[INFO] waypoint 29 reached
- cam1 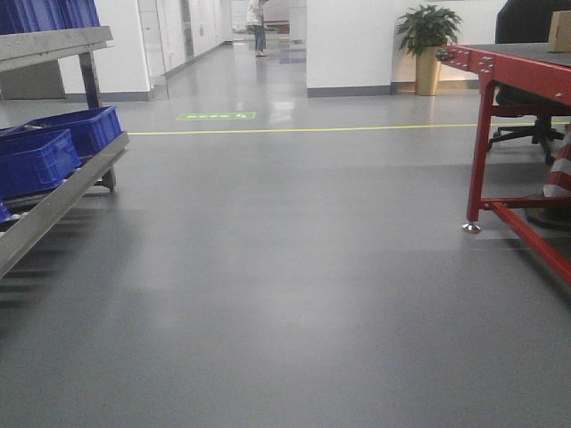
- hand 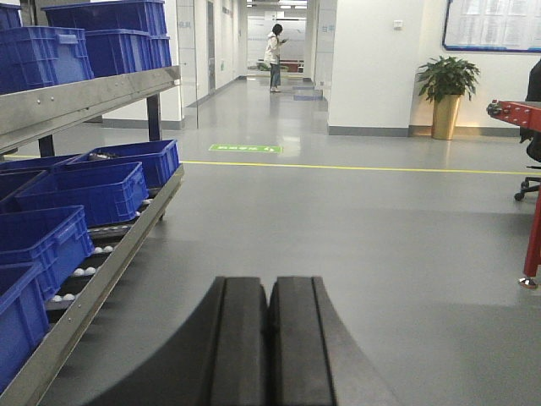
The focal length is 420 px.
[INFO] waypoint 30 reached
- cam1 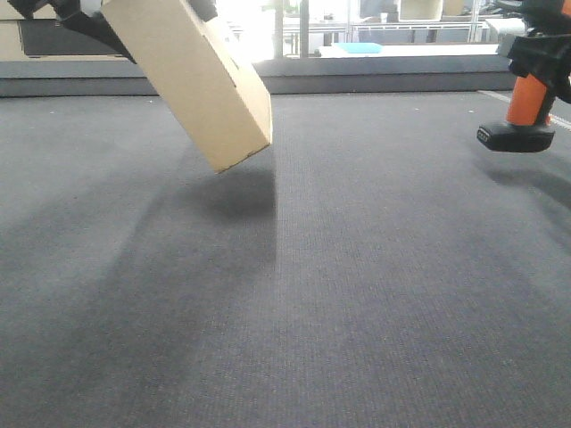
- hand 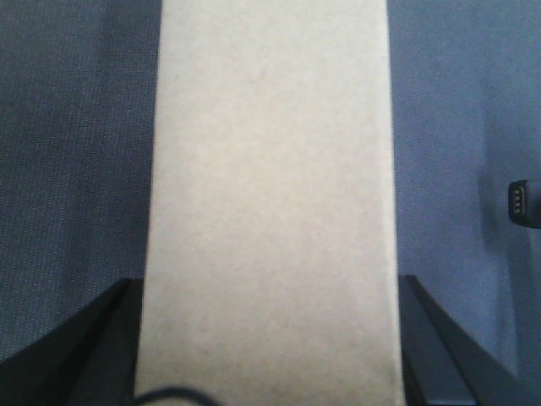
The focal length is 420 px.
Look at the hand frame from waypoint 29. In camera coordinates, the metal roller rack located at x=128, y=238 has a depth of 1.41 meters.
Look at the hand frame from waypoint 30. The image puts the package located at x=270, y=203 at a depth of 0.08 meters.
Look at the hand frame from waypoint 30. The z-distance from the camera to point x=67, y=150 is 0.27 meters.
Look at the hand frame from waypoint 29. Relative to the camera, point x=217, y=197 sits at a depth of 2.86 meters.
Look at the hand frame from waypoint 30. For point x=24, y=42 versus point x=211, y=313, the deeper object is point x=24, y=42.
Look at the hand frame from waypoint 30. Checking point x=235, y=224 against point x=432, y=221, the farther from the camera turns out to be point x=432, y=221.
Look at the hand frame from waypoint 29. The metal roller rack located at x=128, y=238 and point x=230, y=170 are 2.13 meters apart.
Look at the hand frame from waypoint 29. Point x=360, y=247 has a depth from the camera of 2.20 meters.
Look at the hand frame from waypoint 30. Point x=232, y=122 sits 0.08 meters from the camera.
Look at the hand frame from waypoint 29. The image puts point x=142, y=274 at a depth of 1.88 meters.
